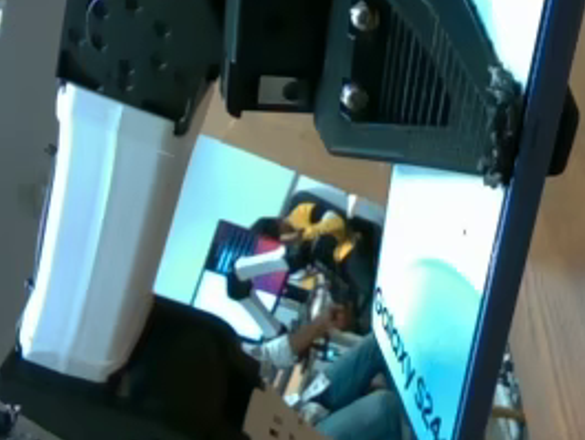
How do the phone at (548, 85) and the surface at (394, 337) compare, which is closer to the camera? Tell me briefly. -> That would be the phone at (548, 85).
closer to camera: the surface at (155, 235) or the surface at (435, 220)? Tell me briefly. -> The surface at (435, 220) is nearer.
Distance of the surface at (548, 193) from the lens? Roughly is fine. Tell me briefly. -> Roughly 964 millimeters.
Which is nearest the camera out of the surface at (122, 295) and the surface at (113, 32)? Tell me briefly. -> That would be the surface at (113, 32).
